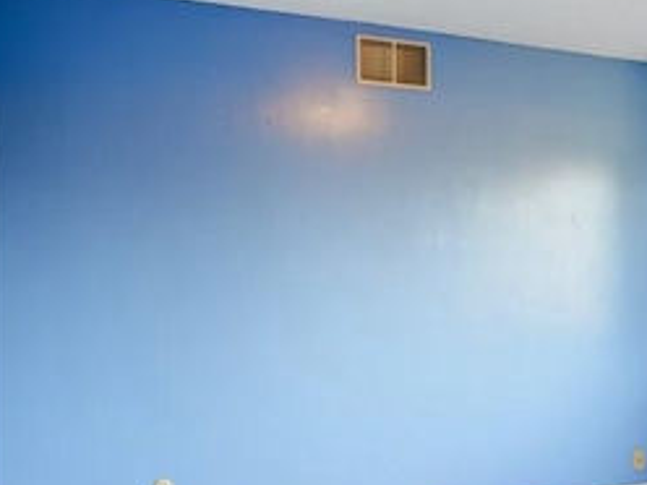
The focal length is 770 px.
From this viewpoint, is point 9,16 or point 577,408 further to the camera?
point 577,408

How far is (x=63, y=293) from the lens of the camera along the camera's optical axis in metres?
3.35

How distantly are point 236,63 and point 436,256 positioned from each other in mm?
1294

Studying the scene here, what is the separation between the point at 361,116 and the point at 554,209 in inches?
45.9

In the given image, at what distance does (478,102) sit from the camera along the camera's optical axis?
389 centimetres

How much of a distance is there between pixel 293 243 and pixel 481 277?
3.24 ft

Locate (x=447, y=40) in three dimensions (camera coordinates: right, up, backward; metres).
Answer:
(0.64, 1.01, -3.85)

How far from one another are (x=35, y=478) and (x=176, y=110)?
1626 millimetres

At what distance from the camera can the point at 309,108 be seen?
364cm

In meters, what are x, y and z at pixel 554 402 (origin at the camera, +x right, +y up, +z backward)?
(1.25, -0.86, -3.94)

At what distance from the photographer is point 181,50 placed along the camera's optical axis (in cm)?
352

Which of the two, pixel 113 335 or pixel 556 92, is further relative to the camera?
pixel 556 92

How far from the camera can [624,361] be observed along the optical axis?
407 centimetres

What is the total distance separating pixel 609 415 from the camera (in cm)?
403

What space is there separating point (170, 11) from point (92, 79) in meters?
0.45

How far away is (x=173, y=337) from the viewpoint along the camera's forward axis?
11.3 ft

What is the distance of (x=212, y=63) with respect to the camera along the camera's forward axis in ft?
11.6

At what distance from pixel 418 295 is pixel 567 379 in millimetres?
991

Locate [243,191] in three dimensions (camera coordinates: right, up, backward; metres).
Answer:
(-0.33, 0.22, -3.55)

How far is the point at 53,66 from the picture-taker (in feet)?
11.1
